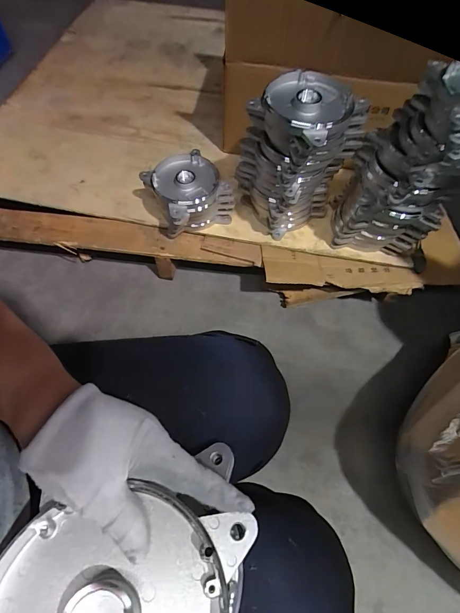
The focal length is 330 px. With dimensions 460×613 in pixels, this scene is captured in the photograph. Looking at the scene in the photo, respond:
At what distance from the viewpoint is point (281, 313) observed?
0.749m

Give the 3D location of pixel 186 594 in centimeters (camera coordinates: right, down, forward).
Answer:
(-2.5, 17.0, 19.5)

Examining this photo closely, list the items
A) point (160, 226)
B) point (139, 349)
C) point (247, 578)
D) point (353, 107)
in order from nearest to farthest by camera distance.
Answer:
point (247, 578), point (139, 349), point (353, 107), point (160, 226)

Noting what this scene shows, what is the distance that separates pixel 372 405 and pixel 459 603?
1.019ft

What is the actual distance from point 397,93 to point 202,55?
61.5 centimetres

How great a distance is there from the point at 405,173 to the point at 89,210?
2.061 ft

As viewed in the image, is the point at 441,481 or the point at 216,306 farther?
the point at 216,306

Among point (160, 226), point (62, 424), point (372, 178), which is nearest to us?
point (62, 424)

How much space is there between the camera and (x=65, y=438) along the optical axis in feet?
0.609

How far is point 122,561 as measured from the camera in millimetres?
203

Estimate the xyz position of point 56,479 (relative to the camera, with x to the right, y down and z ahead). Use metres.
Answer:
(-0.097, 0.097, 0.184)

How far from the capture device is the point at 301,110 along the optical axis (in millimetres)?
505

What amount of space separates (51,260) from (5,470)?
2.159 ft

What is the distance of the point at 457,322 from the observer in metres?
0.727

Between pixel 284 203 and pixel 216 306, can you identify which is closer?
pixel 284 203

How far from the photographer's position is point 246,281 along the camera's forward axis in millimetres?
795

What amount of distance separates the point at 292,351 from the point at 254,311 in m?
0.124

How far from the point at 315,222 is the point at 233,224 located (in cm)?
18.4

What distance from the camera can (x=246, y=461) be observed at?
31.6cm

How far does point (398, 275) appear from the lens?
681 millimetres

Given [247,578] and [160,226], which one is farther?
[160,226]

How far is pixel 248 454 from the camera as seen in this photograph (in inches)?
12.33

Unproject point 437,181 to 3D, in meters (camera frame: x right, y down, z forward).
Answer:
(0.316, -0.190, 0.504)
